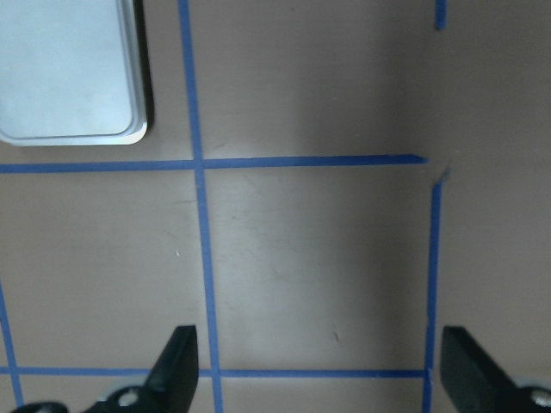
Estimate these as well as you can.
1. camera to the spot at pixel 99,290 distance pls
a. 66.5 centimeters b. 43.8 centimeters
b.
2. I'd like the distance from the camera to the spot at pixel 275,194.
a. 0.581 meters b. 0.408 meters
b.
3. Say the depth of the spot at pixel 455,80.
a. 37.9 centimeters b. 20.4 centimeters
a.
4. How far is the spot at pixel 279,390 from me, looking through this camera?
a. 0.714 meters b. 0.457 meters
b.
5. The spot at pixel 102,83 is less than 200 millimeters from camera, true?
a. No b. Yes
a.
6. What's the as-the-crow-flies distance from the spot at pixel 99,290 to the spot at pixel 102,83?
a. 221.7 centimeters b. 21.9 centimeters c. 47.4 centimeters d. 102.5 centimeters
b.
